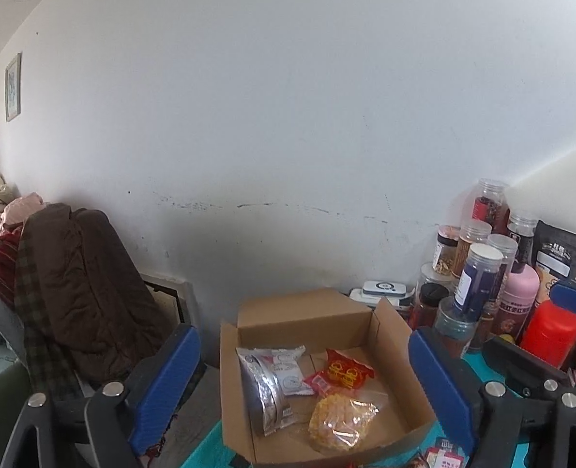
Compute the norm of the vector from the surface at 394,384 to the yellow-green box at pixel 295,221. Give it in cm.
I can't tell, because I don't see any yellow-green box.
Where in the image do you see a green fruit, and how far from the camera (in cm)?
I don't see a green fruit.
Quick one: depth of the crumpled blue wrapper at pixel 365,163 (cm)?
I can't see the crumpled blue wrapper here.
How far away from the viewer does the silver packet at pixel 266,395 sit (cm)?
35.7cm
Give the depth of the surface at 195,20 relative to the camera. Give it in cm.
58.3cm
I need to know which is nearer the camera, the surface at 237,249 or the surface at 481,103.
the surface at 481,103
